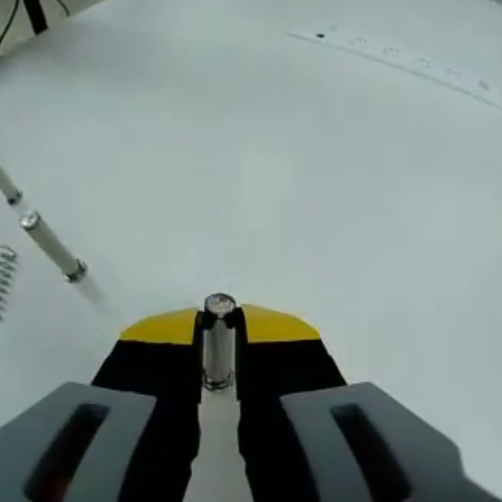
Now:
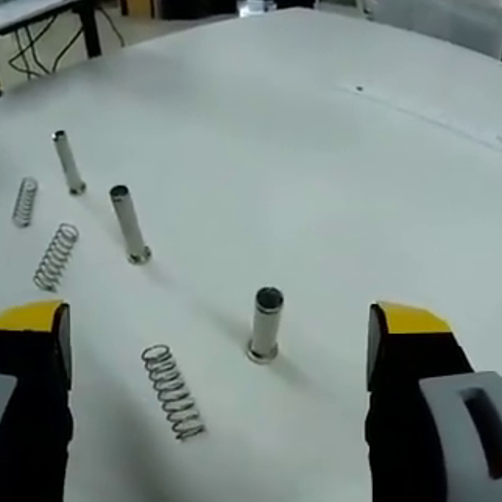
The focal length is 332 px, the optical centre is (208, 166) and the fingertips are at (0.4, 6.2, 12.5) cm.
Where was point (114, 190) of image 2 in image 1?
[29, 218]
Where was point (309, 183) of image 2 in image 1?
[264, 159]
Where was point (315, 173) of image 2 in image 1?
[272, 147]
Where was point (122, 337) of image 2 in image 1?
[62, 363]
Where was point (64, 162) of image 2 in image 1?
out of view
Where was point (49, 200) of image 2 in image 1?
out of view
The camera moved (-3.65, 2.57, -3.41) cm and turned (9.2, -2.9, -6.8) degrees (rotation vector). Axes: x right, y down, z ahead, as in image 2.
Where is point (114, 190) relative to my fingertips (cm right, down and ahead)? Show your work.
In image 1: (29, 218)
Lens distortion: too large to triangulate
Estimated depth: about 18.7 cm
Right of the camera: about -5.5 cm
Down from the camera: about 1.4 cm
From the fingertips = (right, down, depth) - fingertips = (-5.5, 1.4, 18.7) - (0.4, 6.2, 12.5) = (-5.9, -4.8, 6.2) cm
Between the fingers? no
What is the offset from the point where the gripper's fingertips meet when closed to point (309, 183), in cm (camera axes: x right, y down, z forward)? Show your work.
In image 1: (264, 159)
Lens distortion: small
With the camera's turn undone = (264, 159) rotated by (-9.2, 2.9, 6.8) degrees = (279, 221)
Disparity in y = 221 - 183 = 38 px
Pixels from centre = 221 - 166 = 55 px
Depth = (focal length * move down - pixels from centre * move ahead) / disparity = (332 * 2.57 - 55 * (-3.41)) / 38 = (853.24 - (-187.55)) / 38 = 1040.79 / 38 = 27.4 cm
Right of the camera: about 8.6 cm
Down from the camera: about 1.4 cm
From the fingertips = (right, down, depth) - fingertips = (8.6, 1.4, 27.4) - (0.4, 6.2, 12.5) = (8.2, -4.8, 14.9) cm
Between the fingers? no
